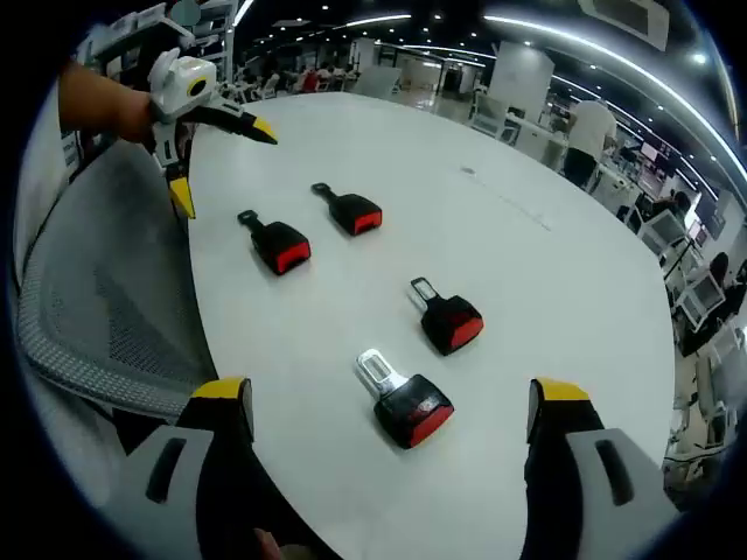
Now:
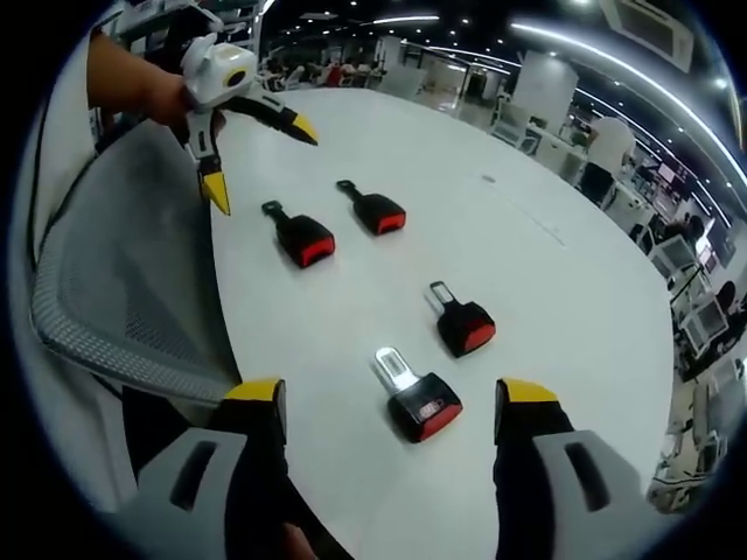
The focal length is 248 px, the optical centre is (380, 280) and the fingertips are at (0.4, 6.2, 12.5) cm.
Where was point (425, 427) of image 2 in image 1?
[415, 431]
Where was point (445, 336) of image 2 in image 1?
[430, 334]
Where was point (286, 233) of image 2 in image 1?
[261, 241]
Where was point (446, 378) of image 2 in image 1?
[433, 379]
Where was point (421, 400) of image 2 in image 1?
[409, 404]
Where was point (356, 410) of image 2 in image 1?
[341, 416]
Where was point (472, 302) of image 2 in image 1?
[456, 296]
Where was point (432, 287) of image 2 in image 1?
[413, 284]
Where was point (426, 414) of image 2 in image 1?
[415, 418]
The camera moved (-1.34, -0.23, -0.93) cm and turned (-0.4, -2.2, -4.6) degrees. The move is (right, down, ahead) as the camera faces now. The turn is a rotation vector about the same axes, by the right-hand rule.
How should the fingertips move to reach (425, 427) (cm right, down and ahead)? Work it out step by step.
Same point in image 1: (415, 431)
Lens distortion: too large to triangulate
Depth by eye ~ 16.7 cm
Right of the camera ~ 3.6 cm
Down from the camera ~ 11.5 cm
Offset = (right, down, depth) - fingertips = (3.6, 11.5, 16.7) - (0.4, 6.2, 12.5) = (3.2, 5.3, 4.2) cm
If I closed now, would that point be between the fingertips? no
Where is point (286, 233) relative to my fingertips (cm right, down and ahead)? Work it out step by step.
Same point in image 1: (261, 241)
Lens distortion: too large to triangulate
Depth by eye ~ 28.5 cm
Right of the camera ~ -11.5 cm
Down from the camera ~ -5.7 cm
Offset = (right, down, depth) - fingertips = (-11.5, -5.7, 28.5) - (0.4, 6.2, 12.5) = (-11.9, -11.9, 16.0) cm
If I closed now, would that point be between the fingertips? no
